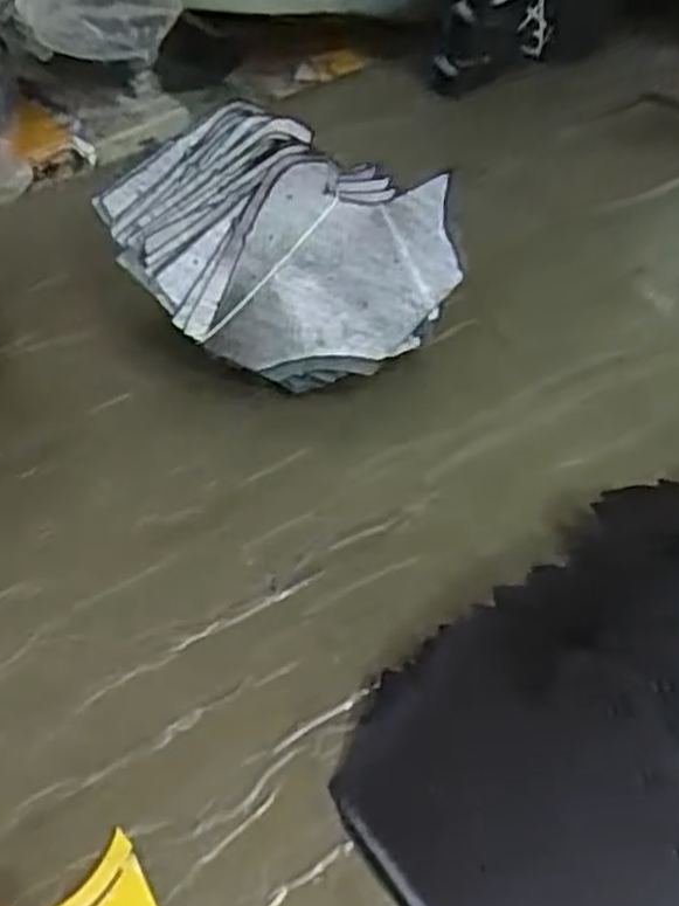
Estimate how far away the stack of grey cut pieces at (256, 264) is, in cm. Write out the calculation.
Endpoints: (95, 198), (438, 318)
Real span: about 19.9 cm
Span in the image = sqrt((438 - 95)^2 + (318 - 198)^2) = 363 px
Focal length: about 830 px
Depth = focal length * real span / span in the image = 830 * 19.9 / 363 = 45.5 cm
